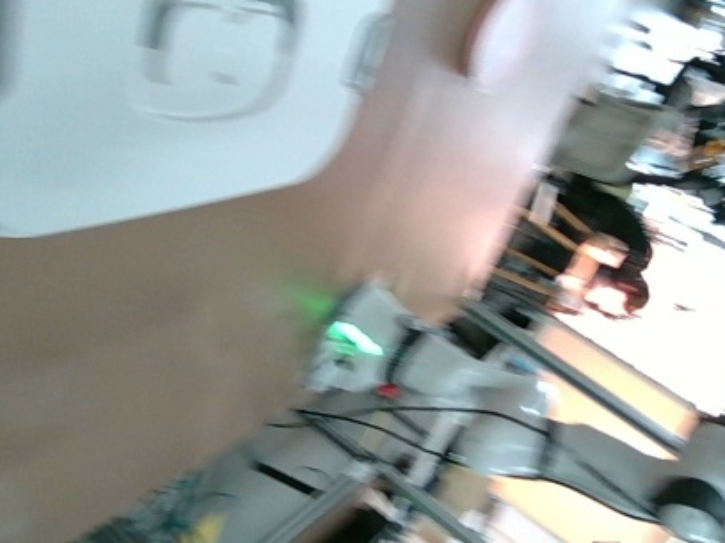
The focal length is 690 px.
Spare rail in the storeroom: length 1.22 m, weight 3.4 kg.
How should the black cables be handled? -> Gently, without pulling or snagging them
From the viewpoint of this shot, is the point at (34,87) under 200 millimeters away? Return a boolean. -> false
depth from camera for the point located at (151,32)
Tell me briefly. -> 398 millimeters or so.
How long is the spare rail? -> 1.22 m
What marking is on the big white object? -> A rounded, square-like outline
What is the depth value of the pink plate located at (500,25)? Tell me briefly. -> Depth: 1063 millimeters.
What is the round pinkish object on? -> The round pinkish object is on the brown tabletop.
